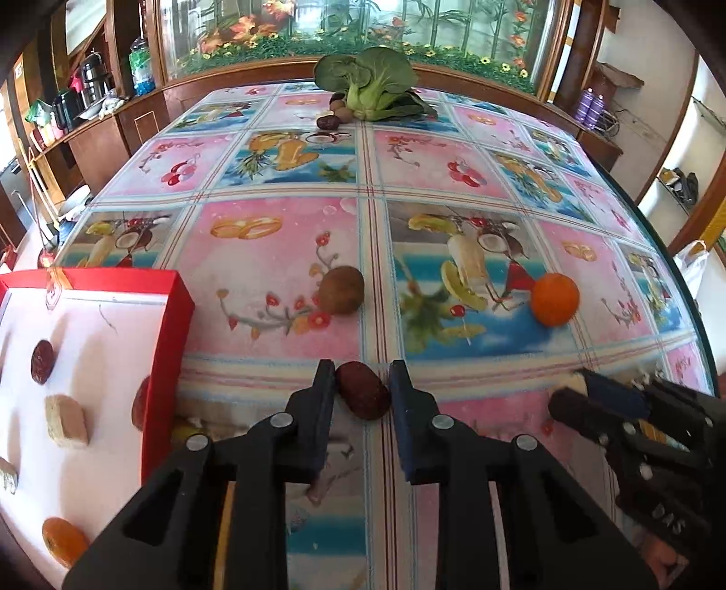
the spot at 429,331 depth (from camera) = 5.7 inches.
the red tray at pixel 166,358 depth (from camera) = 4.1 inches.
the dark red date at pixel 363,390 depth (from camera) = 4.3 inches.
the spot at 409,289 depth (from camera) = 6.2 inches.
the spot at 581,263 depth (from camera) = 7.5 inches.
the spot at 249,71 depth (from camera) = 30.5 inches.
